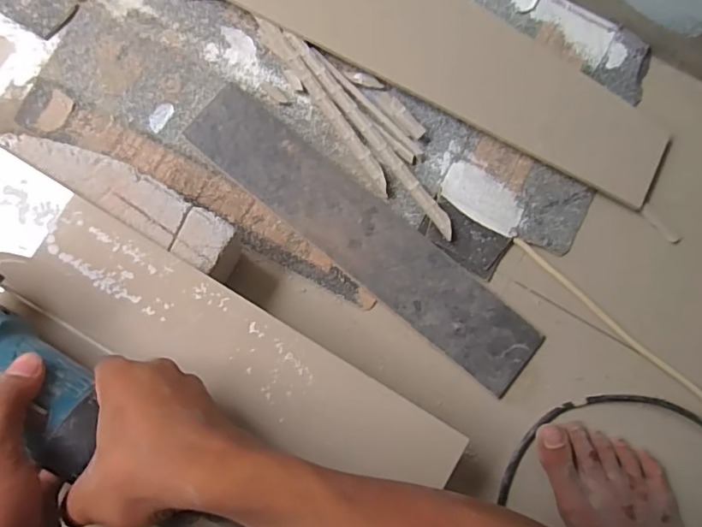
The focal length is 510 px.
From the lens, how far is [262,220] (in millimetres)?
503

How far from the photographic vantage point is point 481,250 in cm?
50.6

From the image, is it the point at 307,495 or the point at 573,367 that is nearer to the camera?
the point at 307,495

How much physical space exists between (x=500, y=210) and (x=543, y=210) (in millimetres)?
46

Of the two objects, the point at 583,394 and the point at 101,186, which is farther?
the point at 583,394

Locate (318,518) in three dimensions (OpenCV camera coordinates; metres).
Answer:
(-0.017, 0.135, 0.273)

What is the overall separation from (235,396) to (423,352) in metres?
0.181

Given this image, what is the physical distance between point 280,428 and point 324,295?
0.140 metres

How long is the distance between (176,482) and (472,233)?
34.8cm

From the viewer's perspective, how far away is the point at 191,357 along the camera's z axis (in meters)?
0.406

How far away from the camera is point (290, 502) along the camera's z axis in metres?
0.273

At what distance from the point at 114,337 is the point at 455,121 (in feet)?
1.229

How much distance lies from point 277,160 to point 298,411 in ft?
0.786

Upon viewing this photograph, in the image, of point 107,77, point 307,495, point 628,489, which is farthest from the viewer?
point 107,77

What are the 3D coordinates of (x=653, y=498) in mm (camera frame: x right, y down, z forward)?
(271, 211, 461)

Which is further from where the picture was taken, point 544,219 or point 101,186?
point 544,219

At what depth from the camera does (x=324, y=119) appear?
0.514 meters

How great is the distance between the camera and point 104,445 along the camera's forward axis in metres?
0.298

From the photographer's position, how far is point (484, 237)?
19.91 inches

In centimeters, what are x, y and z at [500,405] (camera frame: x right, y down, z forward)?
(14.2, 13.5, 49.0)

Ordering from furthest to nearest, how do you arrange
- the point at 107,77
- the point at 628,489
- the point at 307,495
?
the point at 107,77
the point at 628,489
the point at 307,495

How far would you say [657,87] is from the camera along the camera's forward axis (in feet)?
1.749

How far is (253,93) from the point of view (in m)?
0.516
